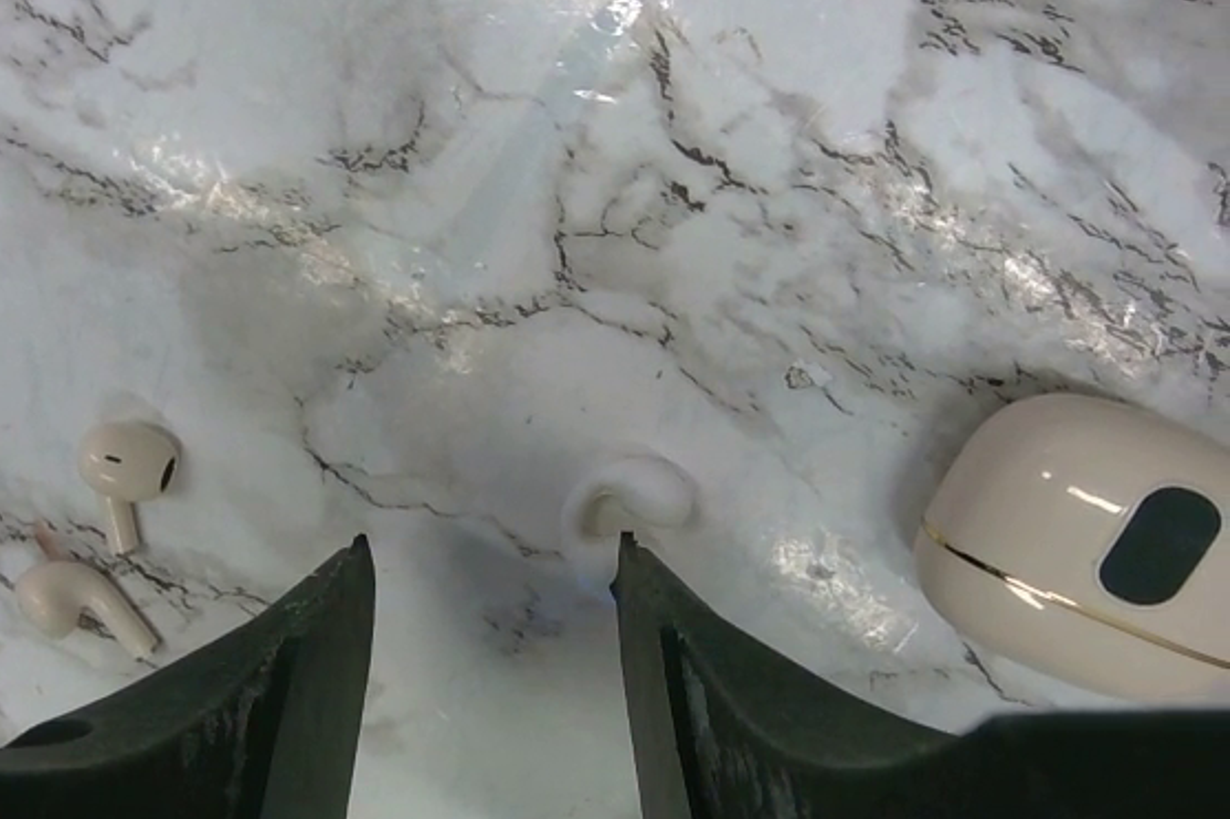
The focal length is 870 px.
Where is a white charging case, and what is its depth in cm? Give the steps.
Position in the image: (1069, 544)
Edge pixels: (1072, 396), (1072, 681)
Apparent size = 681 - 396 = 285 px
Actual size ≈ 4.6 cm
Depth = focal length · actual size / apparent size = 870 · 4.6 / 285 = 14.0 cm
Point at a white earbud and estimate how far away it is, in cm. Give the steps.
Position in the image: (129, 460)
Edge pixels: (80, 462), (150, 498)
Apparent size = √((150 - 80)² + (498 - 462)²) = 79 px
Actual size ≈ 1.5 cm
Depth = focal length · actual size / apparent size = 870 · 1.5 / 79 = 16.5 cm
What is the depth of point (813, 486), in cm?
15.8
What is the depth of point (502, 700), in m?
0.184
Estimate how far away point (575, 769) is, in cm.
18.7
